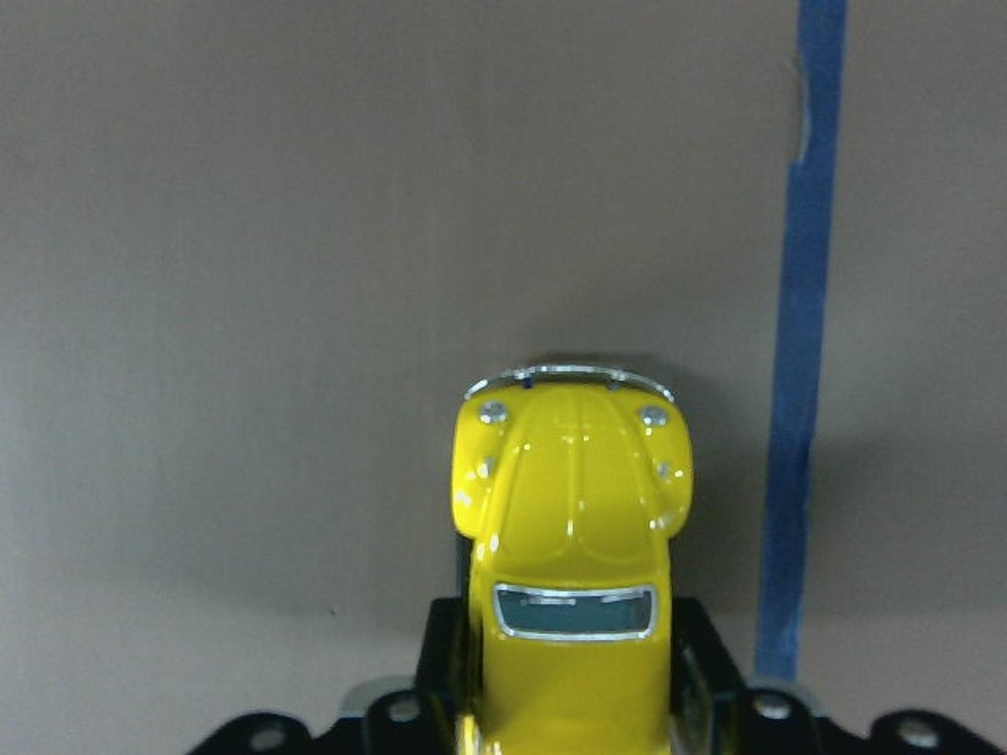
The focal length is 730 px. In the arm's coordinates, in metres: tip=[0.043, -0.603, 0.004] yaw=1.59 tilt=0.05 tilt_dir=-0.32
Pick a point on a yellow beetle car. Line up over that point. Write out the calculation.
Yellow beetle car: pixel (571, 471)
Spot straight below the gripper: (564, 641)
Gap right in the picture ≈ 0.002 m
Gap up in the picture ≈ 0.042 m
Picture right, in the arm's axes = (cos(yaw), sin(yaw)) = (cos(1.59), sin(1.59)) = (-0.019, 1.000)
Picture up, in the arm's axes = (-sin(yaw), cos(yaw)) = (-1.000, -0.019)
Move = gap right × picture right + gap up × picture up = 0.002 × (-0.019, 1.000) + 0.042 × (-1.000, -0.019) = (-0.042, 0.001) m
Target = tip + move = (0.043, -0.603) + (-0.042, 0.001) = (0.001, -0.602) m
Length of the move = √((-0.042)² + 0.001²) = 0.042 m
Lined up already (within 0.02 m)? 0.042 ≥ 0.02, so no
